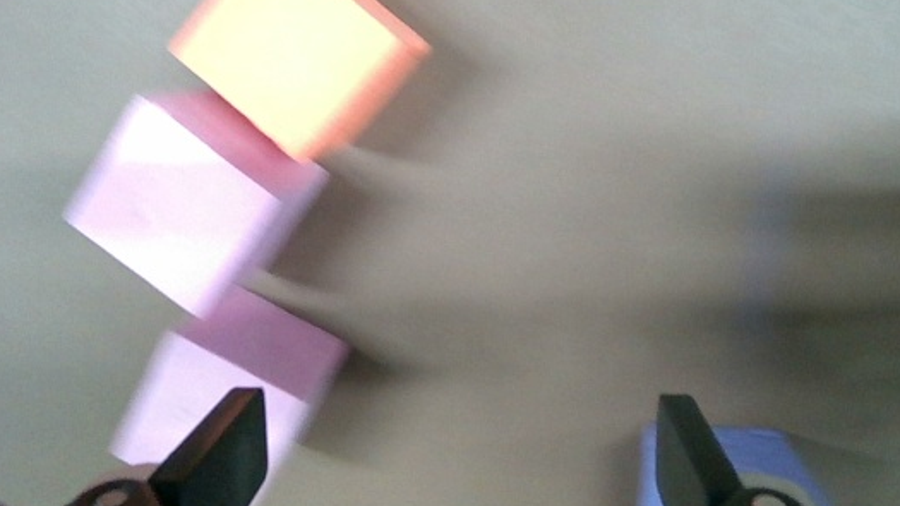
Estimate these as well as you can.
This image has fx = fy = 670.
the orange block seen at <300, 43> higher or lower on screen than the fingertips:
higher
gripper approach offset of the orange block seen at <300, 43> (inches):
3.2
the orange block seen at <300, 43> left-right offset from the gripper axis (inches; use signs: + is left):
2.4
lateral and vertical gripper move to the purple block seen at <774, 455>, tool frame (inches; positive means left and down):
(-5.0, 2.7)
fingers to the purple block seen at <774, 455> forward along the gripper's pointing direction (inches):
4.5
